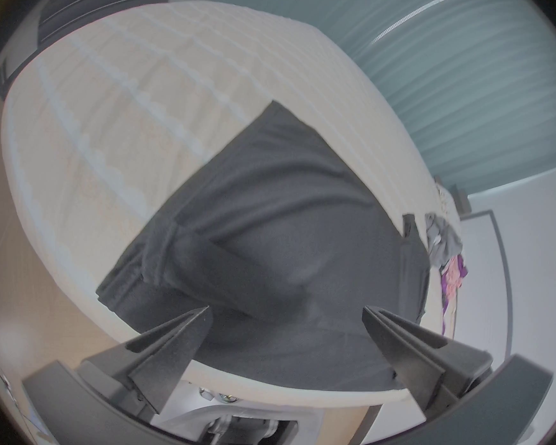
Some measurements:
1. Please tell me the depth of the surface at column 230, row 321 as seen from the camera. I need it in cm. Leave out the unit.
11.7
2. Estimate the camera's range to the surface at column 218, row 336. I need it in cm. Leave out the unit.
10.9
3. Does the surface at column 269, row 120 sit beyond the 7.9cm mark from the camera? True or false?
true
